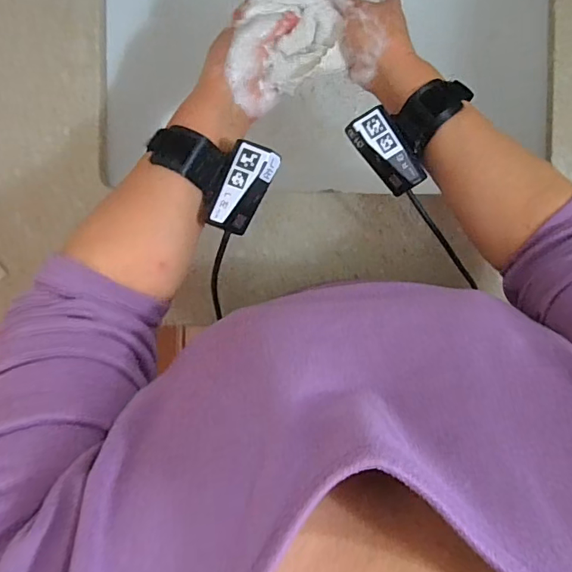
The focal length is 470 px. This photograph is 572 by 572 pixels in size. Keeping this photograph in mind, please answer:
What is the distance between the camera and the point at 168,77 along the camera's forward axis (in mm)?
518

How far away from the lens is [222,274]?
1.548 feet

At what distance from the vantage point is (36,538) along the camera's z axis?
0.178 m

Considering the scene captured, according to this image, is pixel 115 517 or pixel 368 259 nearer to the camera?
pixel 115 517

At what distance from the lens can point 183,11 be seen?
1.660 feet

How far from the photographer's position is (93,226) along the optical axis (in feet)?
1.103

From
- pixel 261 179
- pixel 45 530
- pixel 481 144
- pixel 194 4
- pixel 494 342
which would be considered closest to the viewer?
pixel 45 530

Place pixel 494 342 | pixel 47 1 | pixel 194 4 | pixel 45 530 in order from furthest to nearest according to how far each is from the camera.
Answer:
pixel 194 4
pixel 47 1
pixel 494 342
pixel 45 530

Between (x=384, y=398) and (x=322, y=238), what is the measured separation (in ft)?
0.889

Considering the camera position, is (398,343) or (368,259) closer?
(398,343)

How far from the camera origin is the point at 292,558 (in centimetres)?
17.1

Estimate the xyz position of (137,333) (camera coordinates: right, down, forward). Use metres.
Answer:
(-0.090, 0.025, 0.327)

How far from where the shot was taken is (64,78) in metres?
0.459

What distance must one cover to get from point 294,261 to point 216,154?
0.144 meters

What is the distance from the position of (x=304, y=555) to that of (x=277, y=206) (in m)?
0.335

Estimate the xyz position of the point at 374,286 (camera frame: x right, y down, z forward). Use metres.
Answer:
(0.062, -0.003, 0.316)

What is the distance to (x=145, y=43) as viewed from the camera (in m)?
0.507

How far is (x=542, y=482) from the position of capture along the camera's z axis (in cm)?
16.9

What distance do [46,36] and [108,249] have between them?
27.6 centimetres

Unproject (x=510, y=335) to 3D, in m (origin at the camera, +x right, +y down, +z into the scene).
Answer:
(0.119, 0.024, 0.239)

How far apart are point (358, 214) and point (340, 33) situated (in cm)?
16.9

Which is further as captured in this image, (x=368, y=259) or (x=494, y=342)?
(x=368, y=259)
